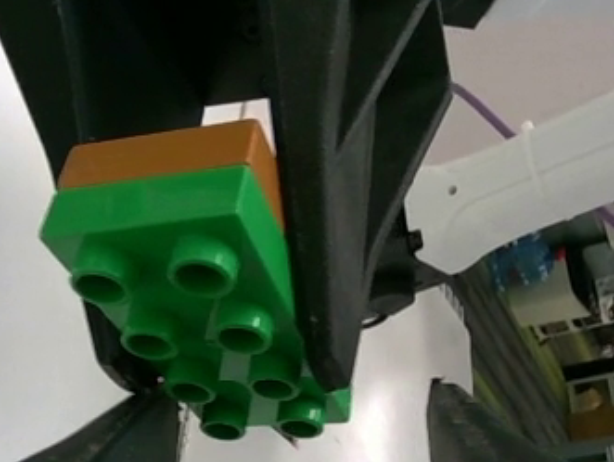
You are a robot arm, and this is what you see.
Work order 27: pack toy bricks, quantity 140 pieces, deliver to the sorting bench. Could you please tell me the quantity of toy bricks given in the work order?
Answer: 140 pieces
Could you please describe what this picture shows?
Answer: A black robot gripper holds a green studded toy brick with an orange-brown block against it, with a white arm-like part and cluttered shelves in the background.
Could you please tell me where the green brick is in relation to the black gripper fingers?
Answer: Between the gripper fingers
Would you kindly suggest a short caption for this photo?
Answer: Gripper holding toy bricks
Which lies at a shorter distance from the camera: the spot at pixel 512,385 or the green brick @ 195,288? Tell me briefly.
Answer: The green brick @ 195,288, I think.
